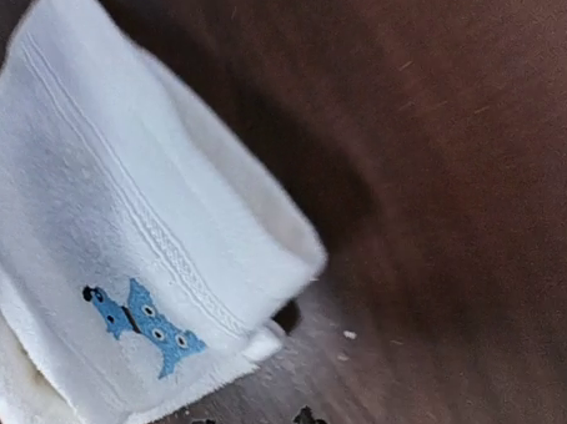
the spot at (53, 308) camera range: 13.4 centimetres
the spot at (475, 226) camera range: 10.6 centimetres
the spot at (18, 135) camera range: 12.9 centimetres
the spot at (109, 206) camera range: 12.0 centimetres
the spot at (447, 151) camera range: 10.5 centimetres
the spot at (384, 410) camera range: 12.5 centimetres
